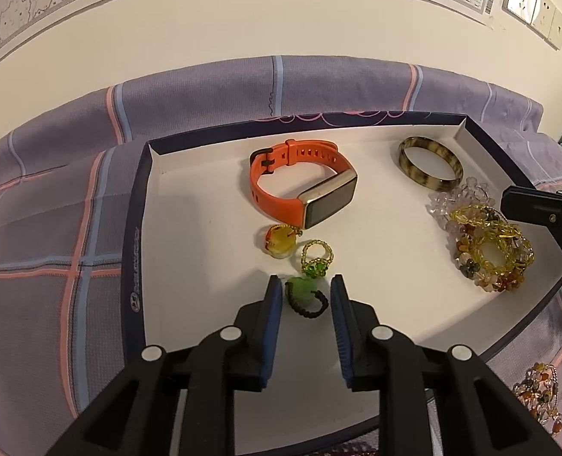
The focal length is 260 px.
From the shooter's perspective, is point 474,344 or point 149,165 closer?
point 474,344

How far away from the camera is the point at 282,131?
18.3cm

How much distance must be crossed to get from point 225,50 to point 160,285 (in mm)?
220

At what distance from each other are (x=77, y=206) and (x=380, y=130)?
9.88 inches

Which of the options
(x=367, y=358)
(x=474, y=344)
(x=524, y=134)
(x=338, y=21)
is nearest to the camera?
(x=367, y=358)

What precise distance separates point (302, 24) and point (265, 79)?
0.072 meters

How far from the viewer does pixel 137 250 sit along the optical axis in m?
0.121

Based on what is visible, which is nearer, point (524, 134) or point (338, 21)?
point (338, 21)

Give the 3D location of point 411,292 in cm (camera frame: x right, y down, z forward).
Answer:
(7.2, 3.7, 13.2)

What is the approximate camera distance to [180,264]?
13.9 cm

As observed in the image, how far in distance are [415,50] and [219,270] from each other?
325 mm

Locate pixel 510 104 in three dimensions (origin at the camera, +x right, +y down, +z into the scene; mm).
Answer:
(399, -216, 293)

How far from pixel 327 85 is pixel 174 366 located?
270 millimetres

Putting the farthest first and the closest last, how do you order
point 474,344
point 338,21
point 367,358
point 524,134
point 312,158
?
1. point 524,134
2. point 338,21
3. point 312,158
4. point 474,344
5. point 367,358

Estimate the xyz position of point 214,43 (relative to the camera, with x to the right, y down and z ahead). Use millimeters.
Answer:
(-69, -177, 206)

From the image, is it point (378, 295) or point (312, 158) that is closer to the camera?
point (378, 295)

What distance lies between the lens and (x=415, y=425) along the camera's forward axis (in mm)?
41

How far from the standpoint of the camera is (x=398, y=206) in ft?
0.547

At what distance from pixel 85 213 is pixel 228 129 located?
12.4cm

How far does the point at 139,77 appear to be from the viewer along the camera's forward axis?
0.683 feet

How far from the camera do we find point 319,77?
236mm

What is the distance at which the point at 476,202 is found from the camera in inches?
6.10

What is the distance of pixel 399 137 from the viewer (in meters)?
0.205
